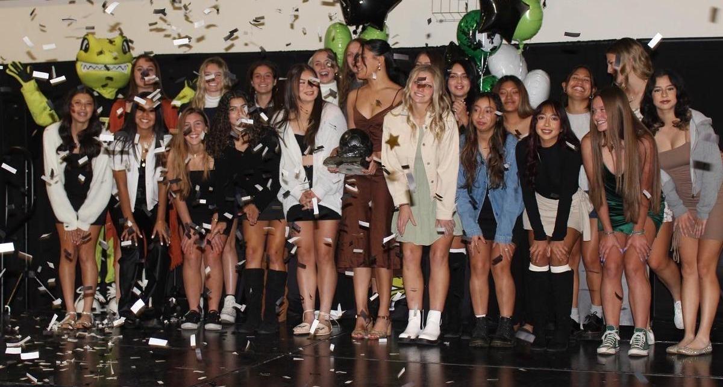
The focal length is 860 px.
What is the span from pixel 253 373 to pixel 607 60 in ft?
9.06

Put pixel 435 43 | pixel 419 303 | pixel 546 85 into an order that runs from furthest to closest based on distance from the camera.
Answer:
pixel 435 43, pixel 546 85, pixel 419 303

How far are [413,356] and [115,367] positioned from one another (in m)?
1.42

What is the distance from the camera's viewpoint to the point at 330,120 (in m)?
4.95

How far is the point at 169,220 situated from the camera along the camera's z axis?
555 centimetres

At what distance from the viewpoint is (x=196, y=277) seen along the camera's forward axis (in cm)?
538

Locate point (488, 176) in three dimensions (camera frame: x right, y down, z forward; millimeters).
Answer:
(701, -93, 4734)

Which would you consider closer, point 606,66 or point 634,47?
point 634,47

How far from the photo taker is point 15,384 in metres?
3.62

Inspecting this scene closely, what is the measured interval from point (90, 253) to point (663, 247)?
3.44m

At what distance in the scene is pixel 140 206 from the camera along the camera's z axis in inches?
214

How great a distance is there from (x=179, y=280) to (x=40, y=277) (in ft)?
4.37

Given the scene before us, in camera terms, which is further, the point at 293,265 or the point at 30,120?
the point at 30,120

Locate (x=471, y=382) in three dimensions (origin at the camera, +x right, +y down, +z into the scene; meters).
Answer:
(0.47, 0.80, 3.64)

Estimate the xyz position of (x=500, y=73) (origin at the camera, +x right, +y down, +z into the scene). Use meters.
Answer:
(0.91, -0.79, 5.64)

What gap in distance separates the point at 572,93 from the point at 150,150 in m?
2.63

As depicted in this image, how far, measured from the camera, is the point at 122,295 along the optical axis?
5.40m

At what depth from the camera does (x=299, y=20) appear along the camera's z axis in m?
7.09

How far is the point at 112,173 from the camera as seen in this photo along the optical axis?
5.47 m

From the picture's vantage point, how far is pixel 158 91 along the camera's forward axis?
5500mm

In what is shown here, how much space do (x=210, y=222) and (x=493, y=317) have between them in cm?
186

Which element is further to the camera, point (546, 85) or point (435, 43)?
point (435, 43)

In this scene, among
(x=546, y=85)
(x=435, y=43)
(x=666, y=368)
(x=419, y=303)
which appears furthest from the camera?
(x=435, y=43)
